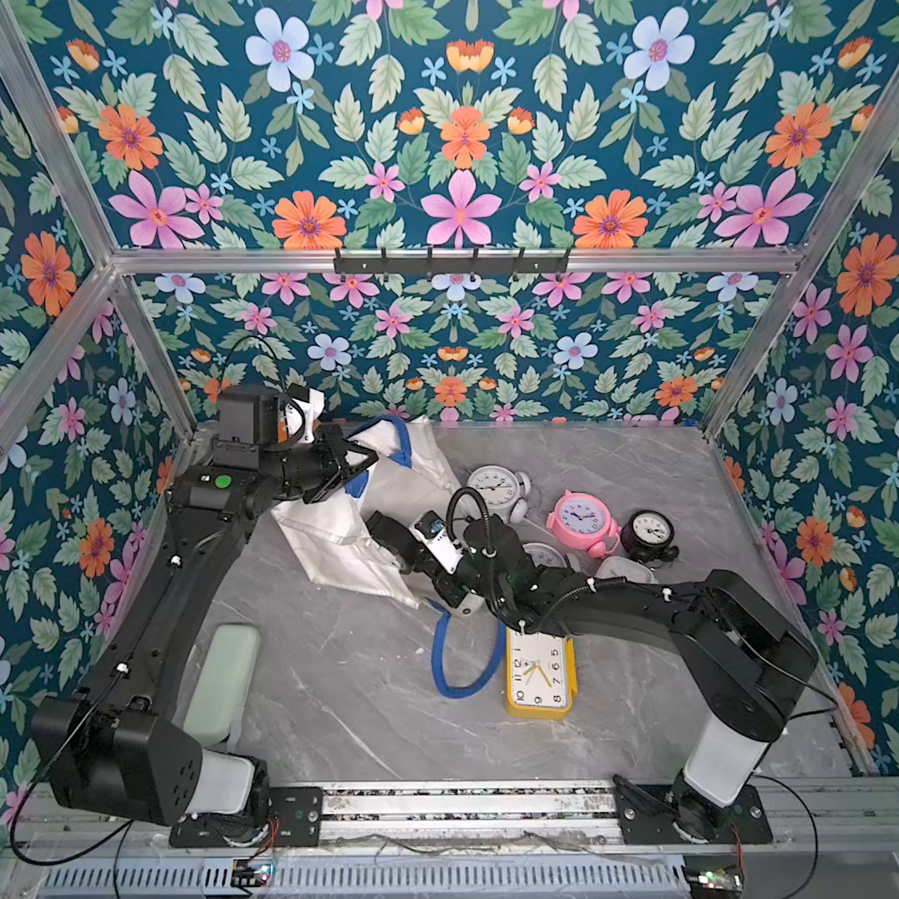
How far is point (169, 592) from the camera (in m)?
0.47
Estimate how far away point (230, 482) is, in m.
0.54
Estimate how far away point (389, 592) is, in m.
0.81
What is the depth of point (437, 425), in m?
1.26
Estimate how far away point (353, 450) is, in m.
0.72
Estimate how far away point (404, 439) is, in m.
0.77
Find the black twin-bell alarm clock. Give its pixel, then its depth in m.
(644, 536), 1.007 m
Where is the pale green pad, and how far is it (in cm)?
(222, 687), 84.7 cm
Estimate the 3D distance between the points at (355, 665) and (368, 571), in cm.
21.0
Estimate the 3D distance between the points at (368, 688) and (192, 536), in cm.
48.9
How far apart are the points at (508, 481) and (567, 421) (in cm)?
28.3
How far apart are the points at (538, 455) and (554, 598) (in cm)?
57.4
